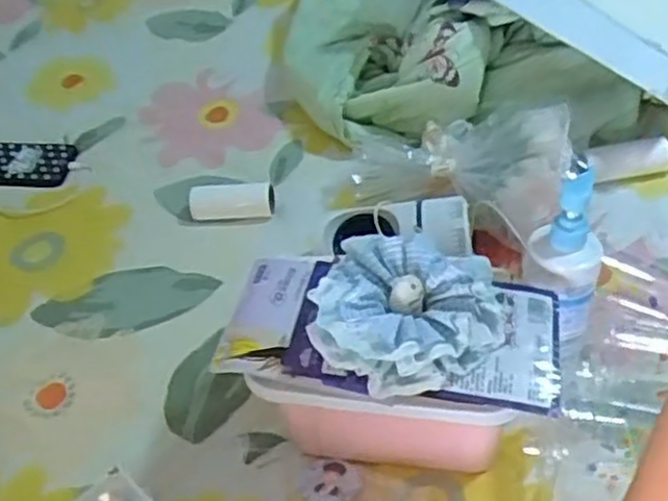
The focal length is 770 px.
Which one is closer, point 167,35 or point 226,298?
point 226,298

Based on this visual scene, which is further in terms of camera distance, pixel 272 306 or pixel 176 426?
pixel 176 426

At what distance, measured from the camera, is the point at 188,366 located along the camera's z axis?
0.805 metres

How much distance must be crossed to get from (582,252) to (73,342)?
1.808ft

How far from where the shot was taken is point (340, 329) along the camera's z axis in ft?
1.865

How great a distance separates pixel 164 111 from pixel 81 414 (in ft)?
1.658

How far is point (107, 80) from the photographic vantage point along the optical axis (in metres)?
1.238

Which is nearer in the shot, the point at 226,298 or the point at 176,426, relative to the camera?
the point at 176,426

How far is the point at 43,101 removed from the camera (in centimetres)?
119.7

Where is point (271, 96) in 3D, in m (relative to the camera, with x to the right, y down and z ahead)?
(-0.093, -0.229, 1.136)

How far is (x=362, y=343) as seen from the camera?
0.561 m

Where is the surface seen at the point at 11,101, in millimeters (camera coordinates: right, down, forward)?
(-489, -226, 1162)

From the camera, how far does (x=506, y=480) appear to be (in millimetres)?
705

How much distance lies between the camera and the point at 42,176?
107.3 cm

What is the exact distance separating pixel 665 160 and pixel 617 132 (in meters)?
0.065

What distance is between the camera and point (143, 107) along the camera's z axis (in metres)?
1.147

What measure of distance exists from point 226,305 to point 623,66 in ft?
1.735

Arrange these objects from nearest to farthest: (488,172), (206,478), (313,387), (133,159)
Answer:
1. (313,387)
2. (206,478)
3. (488,172)
4. (133,159)

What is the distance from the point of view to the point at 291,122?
42.66 inches

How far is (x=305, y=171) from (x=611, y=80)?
392 millimetres

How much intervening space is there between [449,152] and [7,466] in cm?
58.7

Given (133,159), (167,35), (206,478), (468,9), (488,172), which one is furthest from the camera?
(167,35)

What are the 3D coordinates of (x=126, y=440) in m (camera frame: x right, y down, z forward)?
(-0.209, 0.191, 0.774)
